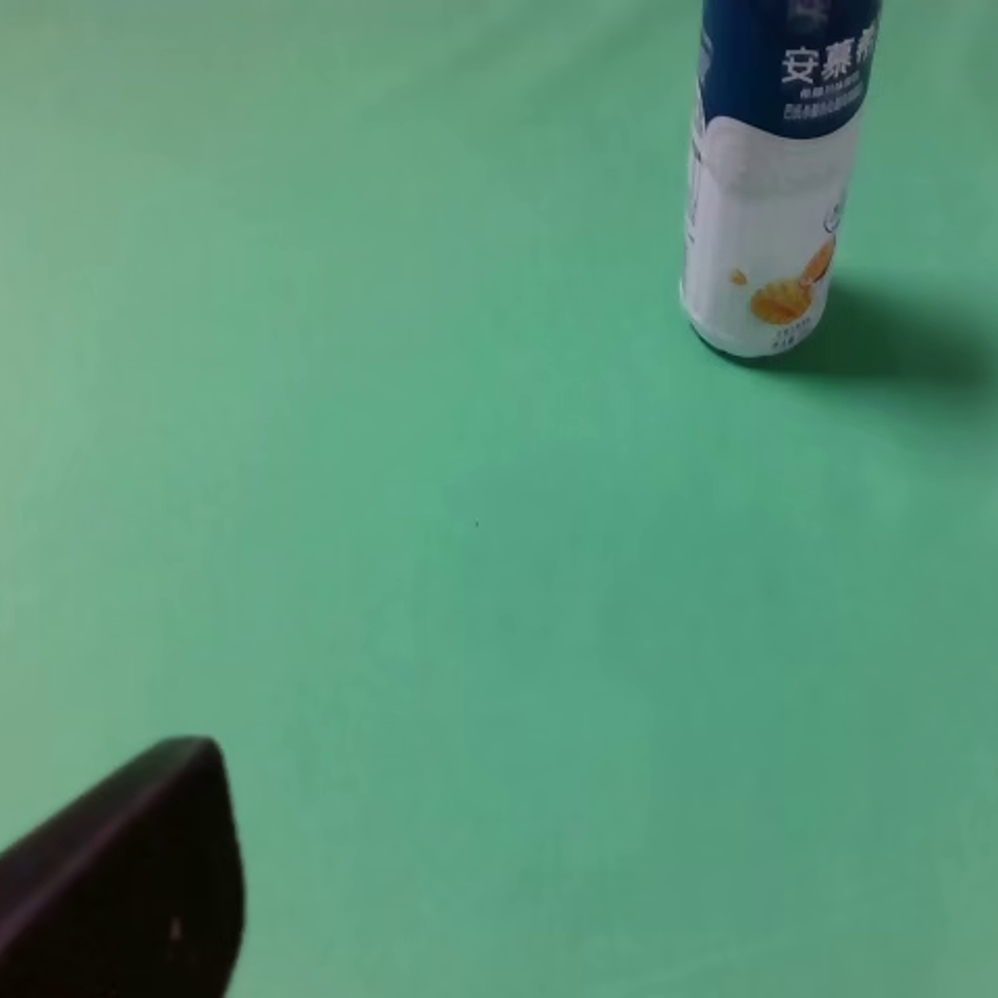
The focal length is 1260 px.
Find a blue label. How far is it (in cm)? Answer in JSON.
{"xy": [786, 63], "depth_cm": 32.7}
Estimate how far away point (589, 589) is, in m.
0.386
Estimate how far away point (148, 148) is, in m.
0.480
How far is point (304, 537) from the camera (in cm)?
39.4
